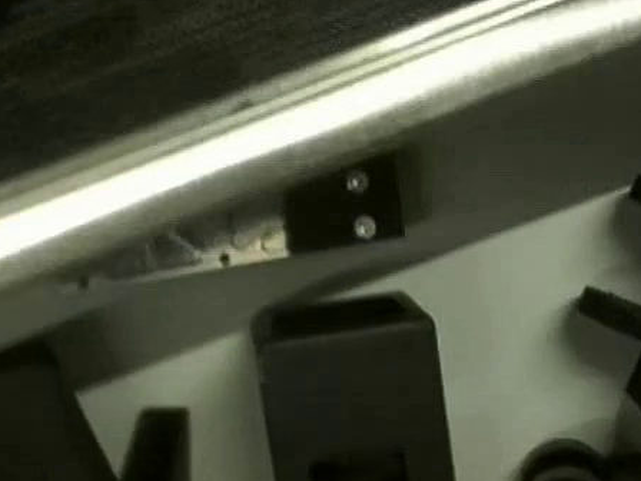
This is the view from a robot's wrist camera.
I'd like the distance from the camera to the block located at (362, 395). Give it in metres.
0.257
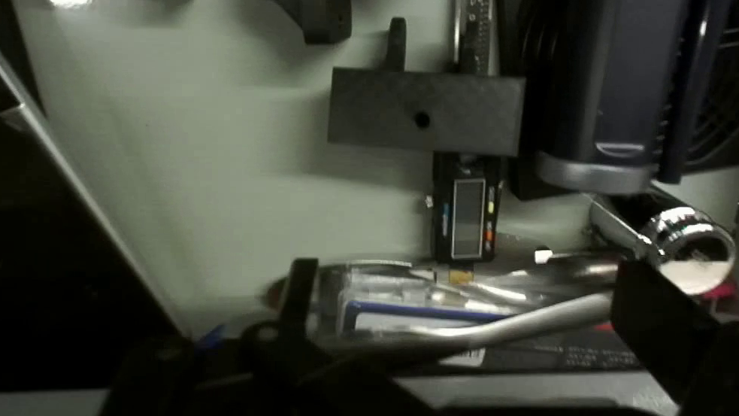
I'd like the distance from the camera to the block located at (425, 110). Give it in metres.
0.220
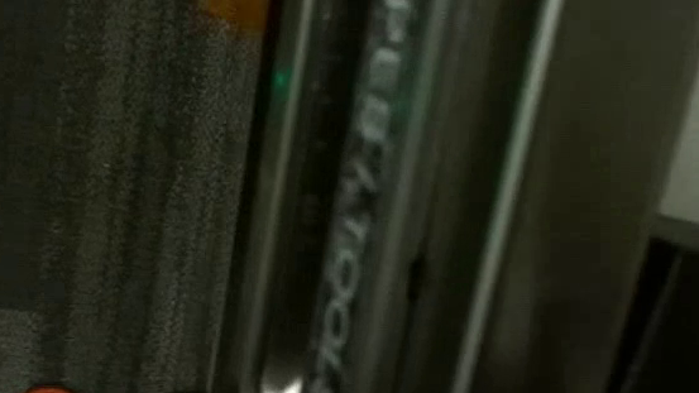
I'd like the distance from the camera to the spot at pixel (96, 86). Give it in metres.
0.943
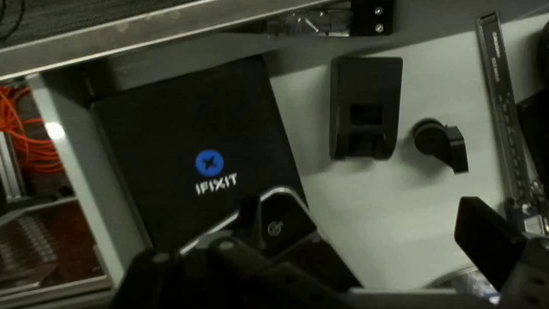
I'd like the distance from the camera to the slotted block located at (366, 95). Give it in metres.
0.256
